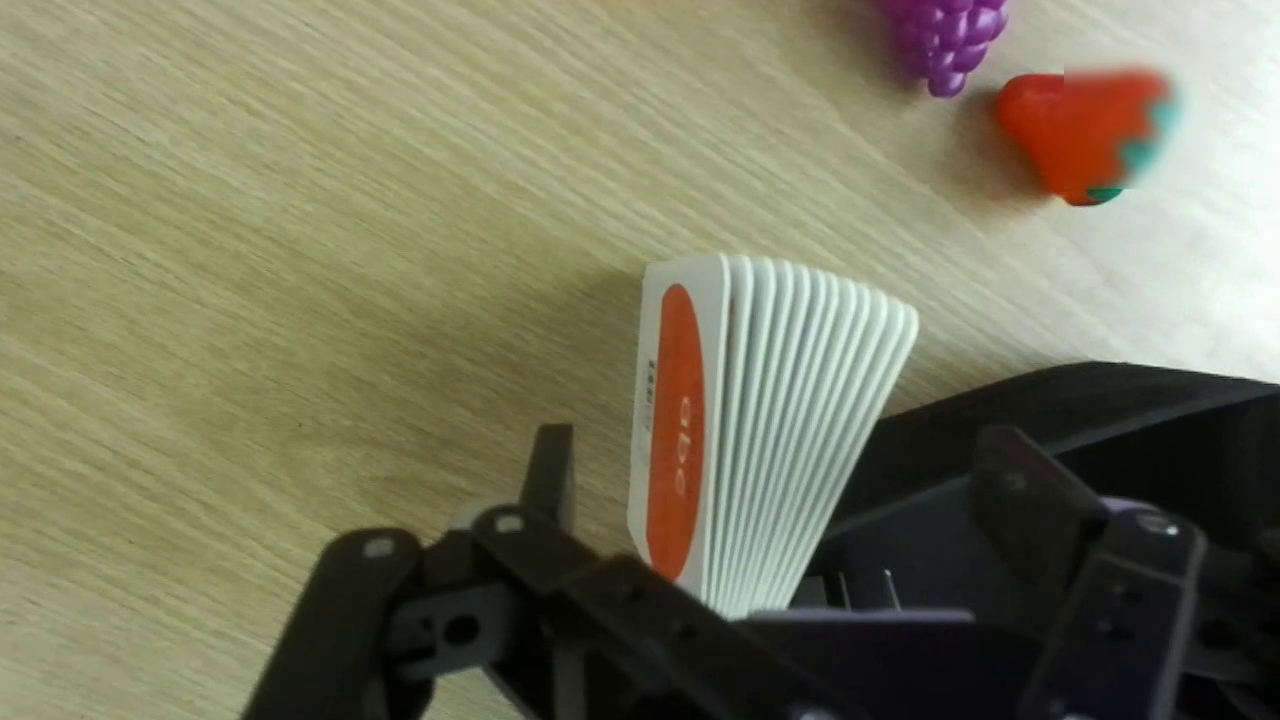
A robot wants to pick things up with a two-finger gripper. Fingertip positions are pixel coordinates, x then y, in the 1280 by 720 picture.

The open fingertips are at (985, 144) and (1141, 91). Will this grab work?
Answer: Yes

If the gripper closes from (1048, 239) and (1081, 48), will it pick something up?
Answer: Yes

